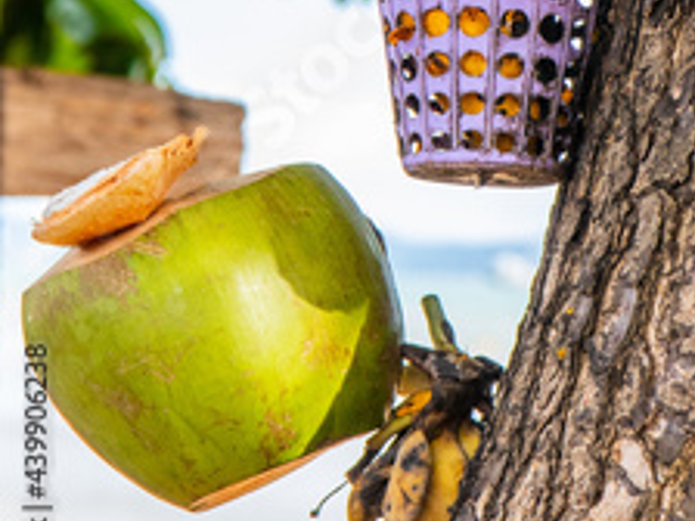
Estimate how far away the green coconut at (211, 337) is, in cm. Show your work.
Endpoints: (63, 421), (387, 254)
Actual span ≈ 15.2 cm
Span in the image = sqrt((387 - 63)^2 + (421 - 254)^2) = 365 px
Focal length ≈ 4430 px
Depth = focal length * actual span / span in the image = 4430 * 15.2 / 365 = 184.5 cm
